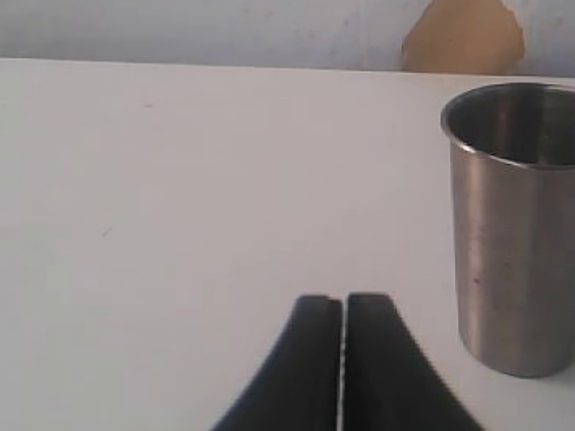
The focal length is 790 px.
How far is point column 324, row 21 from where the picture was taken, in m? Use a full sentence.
The camera sees point column 324, row 21 at a depth of 0.740 m.
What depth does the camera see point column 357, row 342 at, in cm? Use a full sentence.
Seen from the camera, point column 357, row 342 lies at a depth of 10.0 cm.
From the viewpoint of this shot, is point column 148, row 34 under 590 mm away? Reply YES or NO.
NO
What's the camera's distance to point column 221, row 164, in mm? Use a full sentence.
Along the camera's viewing axis, point column 221, row 164 is 584 mm out.
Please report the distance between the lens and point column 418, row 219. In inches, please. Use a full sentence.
The depth of point column 418, row 219 is 20.2 in.
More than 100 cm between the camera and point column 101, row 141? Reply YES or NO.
NO
